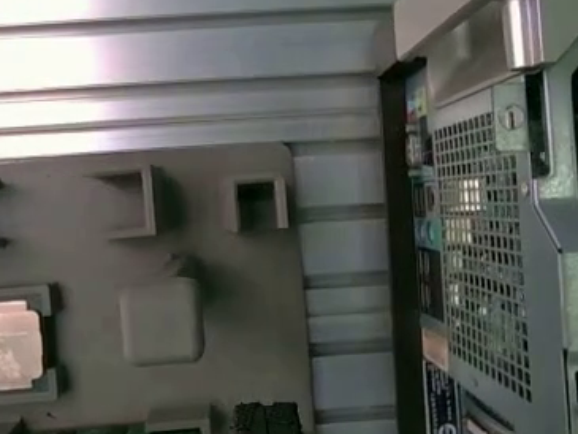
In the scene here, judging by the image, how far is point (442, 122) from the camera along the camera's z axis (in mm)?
312

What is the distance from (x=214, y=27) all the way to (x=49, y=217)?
0.149 m

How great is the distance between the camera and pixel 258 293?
1.211ft

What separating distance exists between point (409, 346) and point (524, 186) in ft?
0.523

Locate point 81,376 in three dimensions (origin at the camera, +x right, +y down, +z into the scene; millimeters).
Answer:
(-120, 92, 358)

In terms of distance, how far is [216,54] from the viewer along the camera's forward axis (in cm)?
36.9

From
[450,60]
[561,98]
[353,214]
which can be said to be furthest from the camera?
[353,214]

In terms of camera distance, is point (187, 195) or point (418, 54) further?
point (187, 195)

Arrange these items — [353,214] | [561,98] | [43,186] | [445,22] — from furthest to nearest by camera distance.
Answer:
[353,214] → [43,186] → [445,22] → [561,98]

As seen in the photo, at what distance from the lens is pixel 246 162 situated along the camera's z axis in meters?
0.366

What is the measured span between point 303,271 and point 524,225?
16.1cm

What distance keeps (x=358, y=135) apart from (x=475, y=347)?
144mm

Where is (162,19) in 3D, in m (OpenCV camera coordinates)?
(-0.076, -0.118, 0.365)

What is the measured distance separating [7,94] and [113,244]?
0.365ft

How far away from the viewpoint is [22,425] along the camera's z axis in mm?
353

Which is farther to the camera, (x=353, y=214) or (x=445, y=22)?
(x=353, y=214)

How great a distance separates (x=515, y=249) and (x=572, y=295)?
0.034 metres

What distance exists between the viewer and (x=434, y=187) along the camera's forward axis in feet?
1.080

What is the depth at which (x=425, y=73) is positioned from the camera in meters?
0.331

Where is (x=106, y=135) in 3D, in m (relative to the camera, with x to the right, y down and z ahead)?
(-0.108, -0.048, 0.363)

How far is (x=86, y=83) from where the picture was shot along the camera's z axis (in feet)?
1.185

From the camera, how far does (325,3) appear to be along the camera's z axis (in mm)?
374

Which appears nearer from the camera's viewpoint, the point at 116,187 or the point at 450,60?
the point at 450,60
